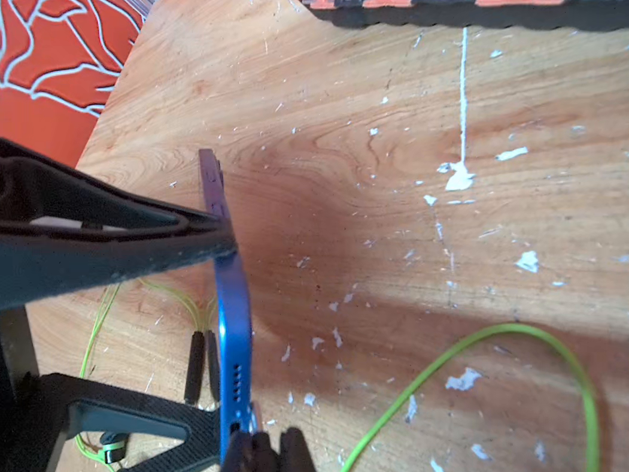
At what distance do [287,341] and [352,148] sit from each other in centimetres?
10.1

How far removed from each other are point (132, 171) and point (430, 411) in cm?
37.0

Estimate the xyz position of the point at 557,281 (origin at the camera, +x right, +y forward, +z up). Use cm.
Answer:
(7.8, 14.2, -1.4)

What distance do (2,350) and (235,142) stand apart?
20.8cm

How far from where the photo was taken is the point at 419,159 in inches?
7.61

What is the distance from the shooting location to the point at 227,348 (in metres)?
0.098

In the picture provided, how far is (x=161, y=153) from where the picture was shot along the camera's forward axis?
380 millimetres

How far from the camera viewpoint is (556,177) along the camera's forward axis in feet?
0.510

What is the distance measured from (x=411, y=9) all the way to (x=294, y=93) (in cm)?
9.6

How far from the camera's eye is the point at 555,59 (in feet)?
0.568

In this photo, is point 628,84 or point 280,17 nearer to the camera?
point 628,84

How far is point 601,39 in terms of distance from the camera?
0.542 feet

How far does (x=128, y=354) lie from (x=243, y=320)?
0.219 m

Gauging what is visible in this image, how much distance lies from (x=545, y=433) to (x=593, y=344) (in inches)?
1.12

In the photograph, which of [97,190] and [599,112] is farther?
[599,112]

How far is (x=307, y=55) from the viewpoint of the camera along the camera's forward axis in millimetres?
287

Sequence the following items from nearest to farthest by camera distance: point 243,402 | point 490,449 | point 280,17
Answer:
1. point 243,402
2. point 490,449
3. point 280,17

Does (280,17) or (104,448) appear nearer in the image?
(104,448)

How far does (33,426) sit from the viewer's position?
0.448ft

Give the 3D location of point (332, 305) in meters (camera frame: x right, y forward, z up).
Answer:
(0.007, 0.189, -0.030)

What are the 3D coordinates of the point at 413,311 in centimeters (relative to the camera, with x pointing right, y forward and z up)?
(3.8, 16.6, -2.8)

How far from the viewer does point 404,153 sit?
0.200 m

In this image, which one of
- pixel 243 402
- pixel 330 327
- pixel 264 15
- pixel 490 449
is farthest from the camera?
pixel 264 15
